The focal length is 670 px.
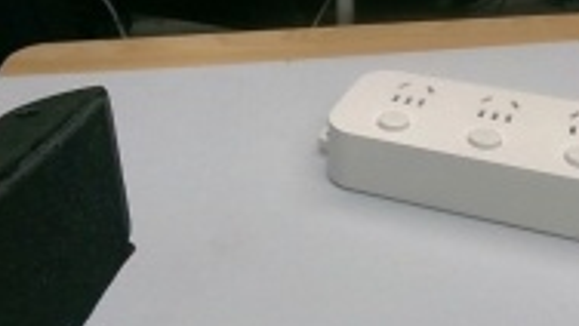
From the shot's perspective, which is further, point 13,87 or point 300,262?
point 13,87

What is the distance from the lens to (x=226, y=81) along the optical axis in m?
0.417

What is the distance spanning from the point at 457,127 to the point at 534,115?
3.9 centimetres

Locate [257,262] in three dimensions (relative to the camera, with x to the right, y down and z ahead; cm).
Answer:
(-1.2, 4.0, 27.4)

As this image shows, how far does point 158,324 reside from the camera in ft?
0.823

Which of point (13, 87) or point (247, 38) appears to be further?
point (247, 38)

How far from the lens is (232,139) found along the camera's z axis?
35.9 centimetres

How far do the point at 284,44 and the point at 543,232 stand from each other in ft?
0.916

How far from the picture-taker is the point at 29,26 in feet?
4.807

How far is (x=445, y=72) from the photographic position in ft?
1.347

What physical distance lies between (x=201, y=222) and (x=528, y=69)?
0.235 m

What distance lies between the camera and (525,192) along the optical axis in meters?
0.268

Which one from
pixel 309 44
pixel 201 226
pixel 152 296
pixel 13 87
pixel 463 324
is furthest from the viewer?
pixel 309 44

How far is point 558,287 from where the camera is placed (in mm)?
248

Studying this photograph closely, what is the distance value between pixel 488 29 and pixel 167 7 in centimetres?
168.0

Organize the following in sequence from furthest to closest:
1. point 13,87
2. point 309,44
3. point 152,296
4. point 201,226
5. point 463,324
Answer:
point 309,44 → point 13,87 → point 201,226 → point 152,296 → point 463,324

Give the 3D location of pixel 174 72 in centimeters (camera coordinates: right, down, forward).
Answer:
(-7.1, -5.7, 43.2)

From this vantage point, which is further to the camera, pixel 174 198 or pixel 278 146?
pixel 278 146

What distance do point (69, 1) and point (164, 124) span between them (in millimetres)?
1249

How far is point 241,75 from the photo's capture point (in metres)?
0.424

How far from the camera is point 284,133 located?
36.0 centimetres

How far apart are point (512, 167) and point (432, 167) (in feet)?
0.114

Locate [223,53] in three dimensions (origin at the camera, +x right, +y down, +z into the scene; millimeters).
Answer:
(-46, -79, 492)
